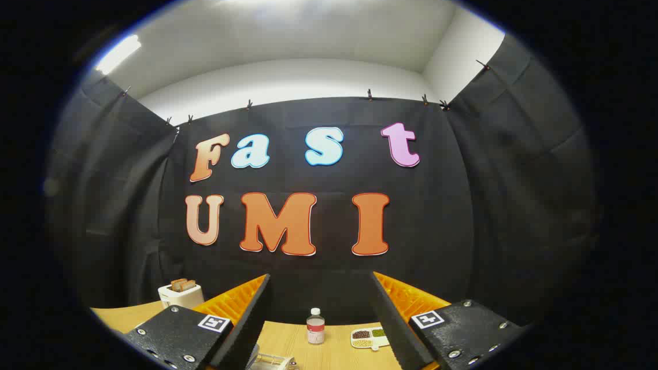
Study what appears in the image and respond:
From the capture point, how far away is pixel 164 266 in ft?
2.18

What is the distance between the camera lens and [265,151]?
2.858ft

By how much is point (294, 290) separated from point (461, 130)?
122.1cm

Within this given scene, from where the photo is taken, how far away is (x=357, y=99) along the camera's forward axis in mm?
948

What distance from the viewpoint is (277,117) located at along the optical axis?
3.079 ft

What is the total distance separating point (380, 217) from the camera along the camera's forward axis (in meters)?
0.74

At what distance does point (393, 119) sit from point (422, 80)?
0.87 meters

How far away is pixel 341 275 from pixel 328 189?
409 millimetres

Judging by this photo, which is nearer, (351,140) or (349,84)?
(351,140)

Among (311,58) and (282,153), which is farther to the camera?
(311,58)

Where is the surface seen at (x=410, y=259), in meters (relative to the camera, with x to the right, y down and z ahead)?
(0.342, 0.344, 0.671)

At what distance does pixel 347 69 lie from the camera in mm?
1211

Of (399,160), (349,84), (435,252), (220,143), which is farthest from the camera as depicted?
(349,84)

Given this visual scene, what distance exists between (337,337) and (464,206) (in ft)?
2.72

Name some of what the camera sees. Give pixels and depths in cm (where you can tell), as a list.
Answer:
- white toaster (180, 295): 40.1 cm
- wooden table (336, 361)
- small clear bottle (315, 326)

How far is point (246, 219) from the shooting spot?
0.77 meters

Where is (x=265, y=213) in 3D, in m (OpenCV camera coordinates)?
(-0.270, 0.135, 0.771)

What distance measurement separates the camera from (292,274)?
680 mm
